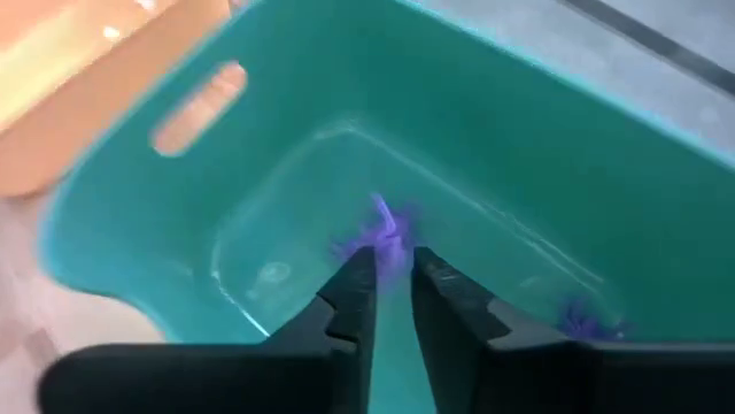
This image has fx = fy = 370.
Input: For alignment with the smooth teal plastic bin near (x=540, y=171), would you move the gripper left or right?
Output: right
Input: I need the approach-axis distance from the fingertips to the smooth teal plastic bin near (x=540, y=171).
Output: 4.5 centimeters
